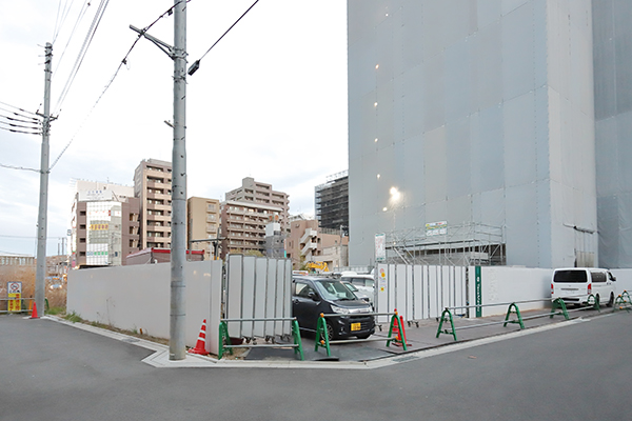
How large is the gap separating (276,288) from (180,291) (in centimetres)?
232

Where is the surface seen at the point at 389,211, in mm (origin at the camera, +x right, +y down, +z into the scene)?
(5977, 43, 35875)

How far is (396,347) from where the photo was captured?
1060 centimetres

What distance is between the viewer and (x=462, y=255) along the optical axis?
2869cm

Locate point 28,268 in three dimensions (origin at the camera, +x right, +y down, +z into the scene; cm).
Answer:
(-1595, 325, 2442)

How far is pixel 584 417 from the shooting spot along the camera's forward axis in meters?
5.53

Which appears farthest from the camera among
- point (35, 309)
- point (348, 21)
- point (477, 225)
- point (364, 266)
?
point (348, 21)

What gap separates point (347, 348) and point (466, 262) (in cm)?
1957

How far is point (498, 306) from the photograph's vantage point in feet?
62.5

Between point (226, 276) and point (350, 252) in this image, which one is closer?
point (226, 276)

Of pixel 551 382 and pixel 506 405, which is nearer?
pixel 506 405

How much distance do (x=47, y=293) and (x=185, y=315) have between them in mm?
19528

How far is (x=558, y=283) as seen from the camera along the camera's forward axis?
68.2ft

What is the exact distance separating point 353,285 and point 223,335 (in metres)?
9.52

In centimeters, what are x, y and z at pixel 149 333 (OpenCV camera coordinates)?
(-490, 360, 1291)

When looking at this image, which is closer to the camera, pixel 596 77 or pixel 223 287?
pixel 223 287

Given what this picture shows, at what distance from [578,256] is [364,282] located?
1700 centimetres

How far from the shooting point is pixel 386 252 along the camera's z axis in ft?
116

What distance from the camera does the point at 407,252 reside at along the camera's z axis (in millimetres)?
33312

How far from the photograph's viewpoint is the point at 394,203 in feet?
116

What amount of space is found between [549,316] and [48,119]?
2482cm

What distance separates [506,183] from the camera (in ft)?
91.9

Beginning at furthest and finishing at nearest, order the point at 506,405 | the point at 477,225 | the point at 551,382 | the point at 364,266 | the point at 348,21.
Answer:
the point at 348,21, the point at 364,266, the point at 477,225, the point at 551,382, the point at 506,405
